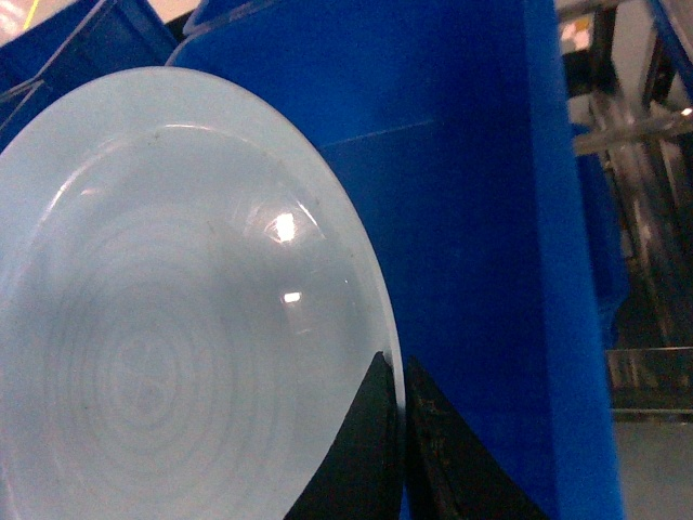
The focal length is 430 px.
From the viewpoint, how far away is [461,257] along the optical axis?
1.191 ft

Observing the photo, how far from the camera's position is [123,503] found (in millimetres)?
130

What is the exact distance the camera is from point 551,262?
0.15 meters

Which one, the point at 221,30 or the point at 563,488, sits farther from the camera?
the point at 221,30

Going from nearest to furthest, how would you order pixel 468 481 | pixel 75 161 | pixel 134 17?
pixel 468 481, pixel 75 161, pixel 134 17

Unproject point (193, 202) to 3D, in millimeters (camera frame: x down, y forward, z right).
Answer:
(-20, 134, -49)

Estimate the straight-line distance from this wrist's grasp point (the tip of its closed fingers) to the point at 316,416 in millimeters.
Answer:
26

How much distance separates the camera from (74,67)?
0.67 metres

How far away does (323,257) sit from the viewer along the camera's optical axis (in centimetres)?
11.2

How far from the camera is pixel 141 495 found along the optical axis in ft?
0.42

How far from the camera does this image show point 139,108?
0.13 meters

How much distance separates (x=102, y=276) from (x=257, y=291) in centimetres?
6.2

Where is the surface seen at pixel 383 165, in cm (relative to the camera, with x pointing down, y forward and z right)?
(-10.7, 45.2, 3.2)

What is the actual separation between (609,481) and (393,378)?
0.244 ft

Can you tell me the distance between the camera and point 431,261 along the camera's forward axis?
37.3 cm

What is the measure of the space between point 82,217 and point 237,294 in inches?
2.65

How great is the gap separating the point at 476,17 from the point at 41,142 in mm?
329

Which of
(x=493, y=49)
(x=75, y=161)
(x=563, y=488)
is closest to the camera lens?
(x=563, y=488)

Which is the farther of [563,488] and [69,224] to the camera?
[69,224]

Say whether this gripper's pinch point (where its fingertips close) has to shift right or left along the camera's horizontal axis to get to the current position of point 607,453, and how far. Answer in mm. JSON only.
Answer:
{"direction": "right", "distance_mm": 60}

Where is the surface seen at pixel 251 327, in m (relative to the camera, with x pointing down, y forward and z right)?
(0.017, 0.123, -0.029)

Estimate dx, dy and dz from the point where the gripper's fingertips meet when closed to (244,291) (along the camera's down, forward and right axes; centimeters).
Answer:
(-1.6, 2.4, -4.0)

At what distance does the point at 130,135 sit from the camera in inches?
5.37

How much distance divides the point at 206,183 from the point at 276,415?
71mm

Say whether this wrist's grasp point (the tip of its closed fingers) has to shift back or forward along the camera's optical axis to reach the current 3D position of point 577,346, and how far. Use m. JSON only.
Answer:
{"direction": "forward", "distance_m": 0.032}

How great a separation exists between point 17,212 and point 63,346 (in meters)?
0.05
